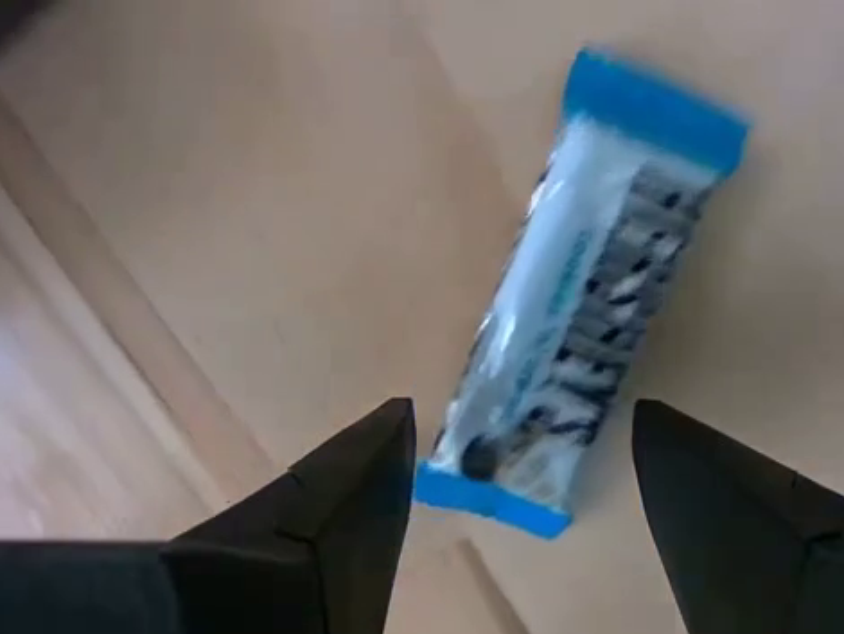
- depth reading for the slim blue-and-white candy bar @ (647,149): 10 centimetres
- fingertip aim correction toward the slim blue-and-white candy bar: Right 2 centimetres and up 5 centimetres
